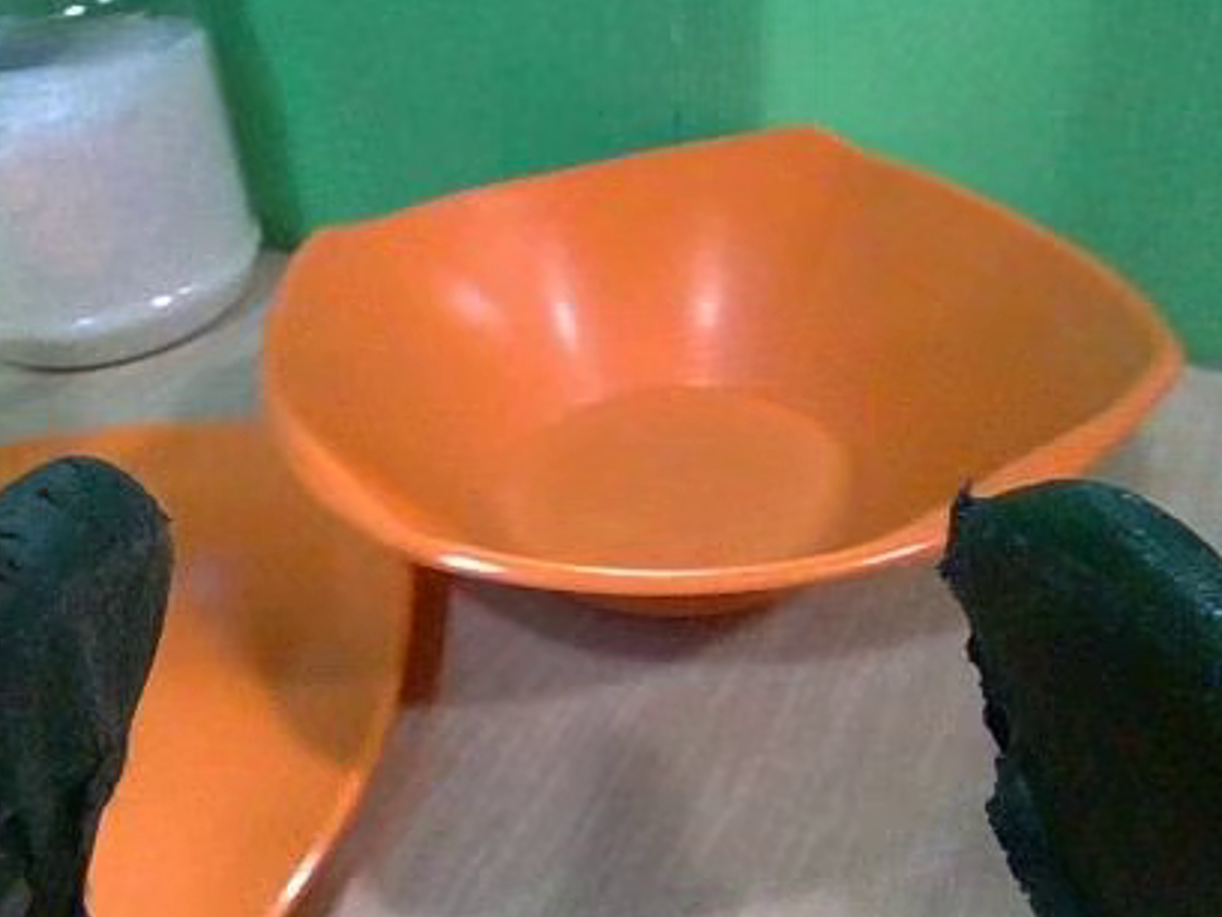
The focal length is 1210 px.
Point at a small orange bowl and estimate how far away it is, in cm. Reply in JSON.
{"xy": [708, 373], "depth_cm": 33.5}
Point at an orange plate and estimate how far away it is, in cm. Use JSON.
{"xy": [262, 717], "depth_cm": 25.1}
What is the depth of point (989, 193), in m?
0.32
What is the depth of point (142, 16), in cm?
37.3
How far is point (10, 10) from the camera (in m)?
0.35
